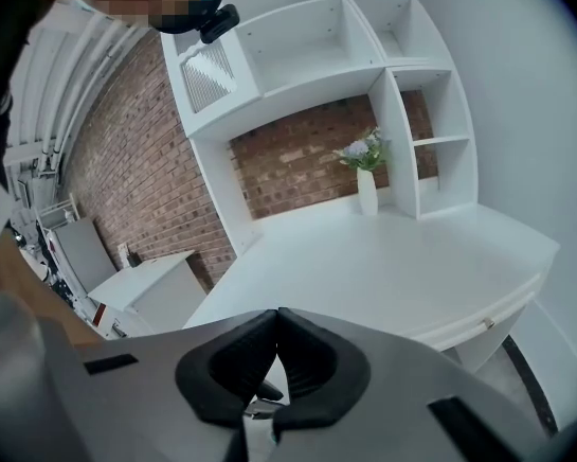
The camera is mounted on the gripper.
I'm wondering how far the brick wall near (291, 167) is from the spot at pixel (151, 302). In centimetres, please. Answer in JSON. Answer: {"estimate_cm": 101.8}
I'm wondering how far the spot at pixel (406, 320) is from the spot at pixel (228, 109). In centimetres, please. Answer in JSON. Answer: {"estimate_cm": 67.4}
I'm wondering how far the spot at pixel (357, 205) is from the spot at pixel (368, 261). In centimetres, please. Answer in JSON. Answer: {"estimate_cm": 38.2}
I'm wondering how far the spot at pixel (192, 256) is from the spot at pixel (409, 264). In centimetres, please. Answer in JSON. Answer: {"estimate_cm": 125.8}
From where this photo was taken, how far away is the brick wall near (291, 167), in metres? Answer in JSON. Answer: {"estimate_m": 0.747}
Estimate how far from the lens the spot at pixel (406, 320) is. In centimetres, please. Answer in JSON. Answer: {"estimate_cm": 21.6}
